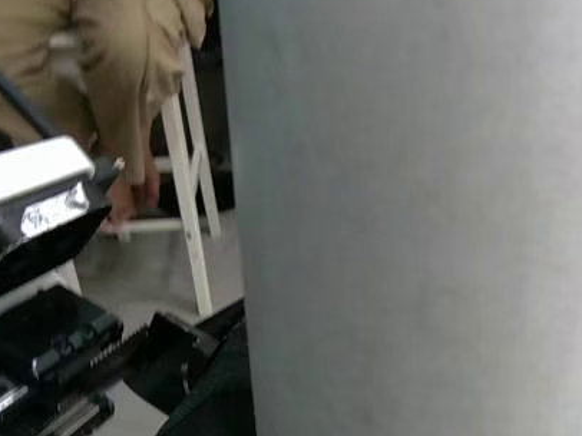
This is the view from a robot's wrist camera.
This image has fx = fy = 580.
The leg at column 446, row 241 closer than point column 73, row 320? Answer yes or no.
yes

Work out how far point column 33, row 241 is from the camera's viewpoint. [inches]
approx. 7.1 in

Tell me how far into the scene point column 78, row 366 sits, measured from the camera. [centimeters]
approx. 20.9 cm

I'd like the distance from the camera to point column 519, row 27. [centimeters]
approx. 4.9 cm

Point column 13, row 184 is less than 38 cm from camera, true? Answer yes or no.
yes

